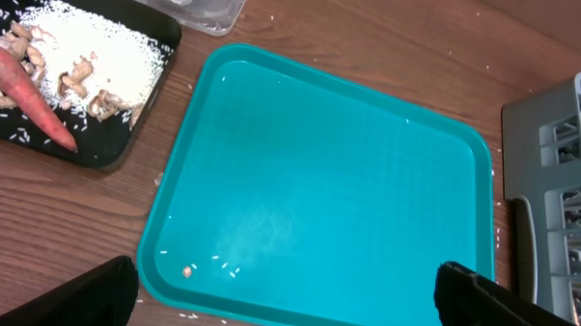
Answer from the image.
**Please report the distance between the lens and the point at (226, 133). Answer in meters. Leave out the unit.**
0.357

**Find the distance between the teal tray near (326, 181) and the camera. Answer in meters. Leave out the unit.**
0.375

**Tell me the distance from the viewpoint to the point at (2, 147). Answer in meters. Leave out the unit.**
0.292

